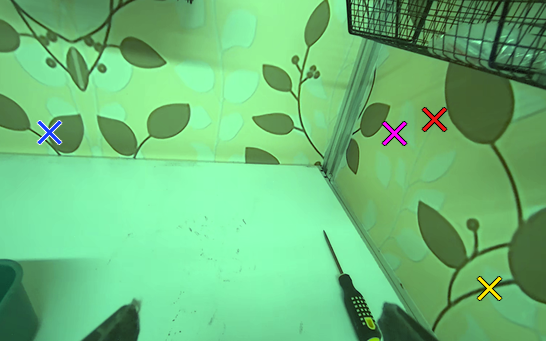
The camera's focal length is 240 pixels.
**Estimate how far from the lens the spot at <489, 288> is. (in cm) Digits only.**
33.4

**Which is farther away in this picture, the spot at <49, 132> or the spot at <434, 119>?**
spot at <49, 132>

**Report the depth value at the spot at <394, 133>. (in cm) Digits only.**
51.2

